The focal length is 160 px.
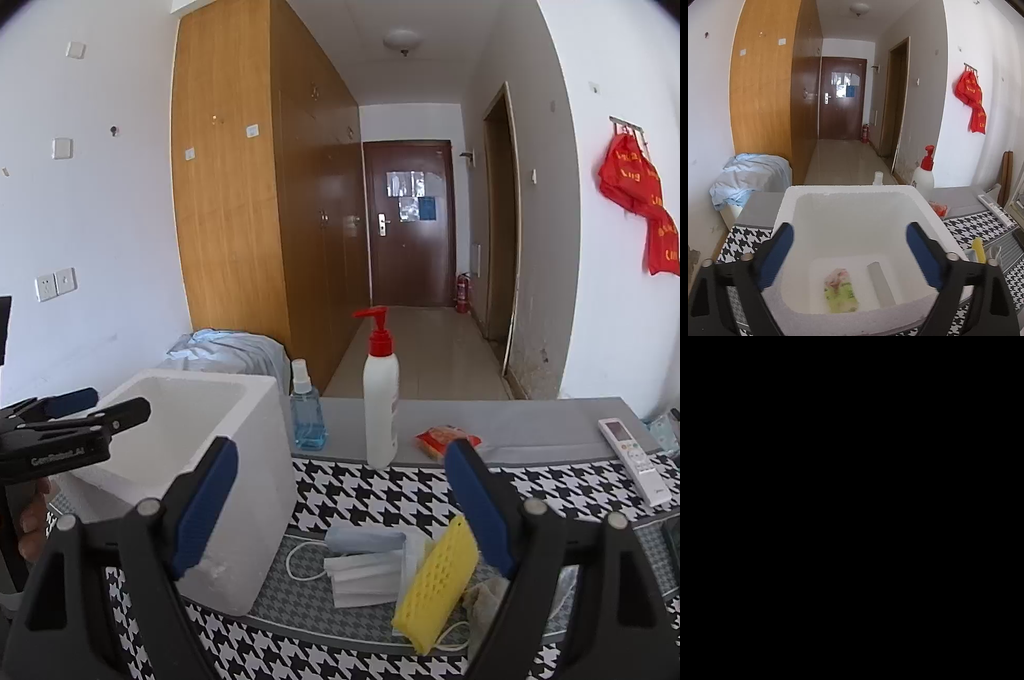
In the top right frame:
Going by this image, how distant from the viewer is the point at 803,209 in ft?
0.586

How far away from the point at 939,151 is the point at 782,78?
4.833 feet

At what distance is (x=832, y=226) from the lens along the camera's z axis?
20.8 centimetres

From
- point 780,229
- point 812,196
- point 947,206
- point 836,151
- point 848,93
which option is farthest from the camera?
point 848,93

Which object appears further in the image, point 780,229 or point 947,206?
point 947,206

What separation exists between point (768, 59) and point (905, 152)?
1785mm

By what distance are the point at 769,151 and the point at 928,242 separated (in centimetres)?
140.6

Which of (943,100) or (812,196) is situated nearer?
(812,196)

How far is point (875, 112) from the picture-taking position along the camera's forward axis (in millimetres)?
3169

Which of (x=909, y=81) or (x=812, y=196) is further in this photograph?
(x=909, y=81)

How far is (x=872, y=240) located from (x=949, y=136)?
1.403 metres

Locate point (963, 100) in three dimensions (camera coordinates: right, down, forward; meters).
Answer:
(0.975, -0.626, 1.108)

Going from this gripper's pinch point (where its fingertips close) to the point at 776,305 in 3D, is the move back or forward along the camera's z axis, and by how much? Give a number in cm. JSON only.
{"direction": "back", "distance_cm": 6.5}

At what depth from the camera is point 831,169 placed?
234.7 centimetres

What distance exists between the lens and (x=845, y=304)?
0.163 m

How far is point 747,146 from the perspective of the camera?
1.169 metres

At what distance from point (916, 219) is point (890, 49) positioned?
292.5cm

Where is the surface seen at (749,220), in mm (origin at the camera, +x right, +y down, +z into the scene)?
(-271, 128, 324)

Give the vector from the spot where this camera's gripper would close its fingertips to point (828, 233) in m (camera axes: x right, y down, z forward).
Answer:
(-0.033, 0.048, 0.083)

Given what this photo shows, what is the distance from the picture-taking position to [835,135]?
3.761 m

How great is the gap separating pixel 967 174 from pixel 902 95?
1439 millimetres

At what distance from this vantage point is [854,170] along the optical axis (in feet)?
7.787

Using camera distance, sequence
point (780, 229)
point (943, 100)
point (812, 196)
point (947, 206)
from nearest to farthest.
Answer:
point (780, 229) → point (812, 196) → point (947, 206) → point (943, 100)

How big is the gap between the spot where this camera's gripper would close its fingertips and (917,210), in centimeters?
9.7

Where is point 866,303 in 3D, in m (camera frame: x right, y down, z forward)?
(0.018, 0.199, 0.170)

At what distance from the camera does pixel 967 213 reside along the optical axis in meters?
0.412

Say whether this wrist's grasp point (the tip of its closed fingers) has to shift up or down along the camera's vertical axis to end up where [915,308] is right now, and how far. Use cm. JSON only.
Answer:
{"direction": "down", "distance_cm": 4.9}
